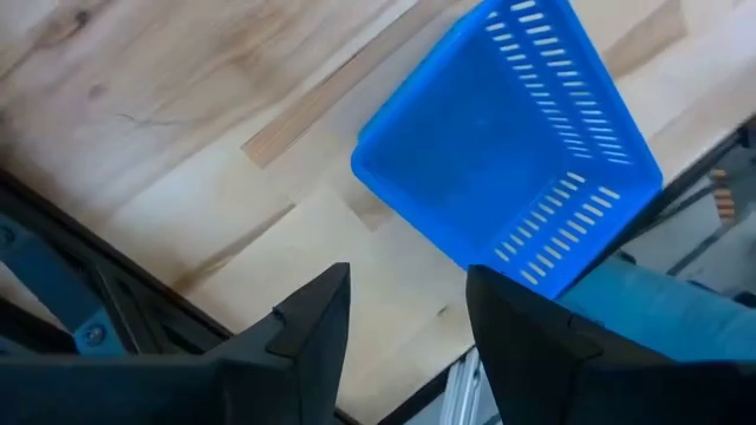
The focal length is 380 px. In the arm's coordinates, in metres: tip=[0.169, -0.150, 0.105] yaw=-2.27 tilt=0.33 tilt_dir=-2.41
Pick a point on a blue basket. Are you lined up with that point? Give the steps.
Blue basket: at (502, 155)
Going straight down, the gripper lands at: (329, 170)
Gap right in the image ≈ 0.112 m
Gap up in the image ≈ 0.001 m
Image right, in the arm's axes = (cos(yaw), sin(yaw)) = (cos(-2.27), sin(-2.27)) = (-0.644, -0.765)
Image up, in the arm's axes = (-sin(yaw), cos(yaw)) = (0.765, -0.644)
Move = gap right × image right + gap up × image up = 0.112 × (-0.644, -0.765) + 0.001 × (0.765, -0.644) = (-0.071, -0.086) m
New position = tip + move = (0.169, -0.150) + (-0.071, -0.086) = (0.098, -0.236) m
Distance to move = √((-0.071)² + (-0.086)²) = 0.112 m
Lined up (within 0.02 m)? 0.112 ≥ 0.02, so no
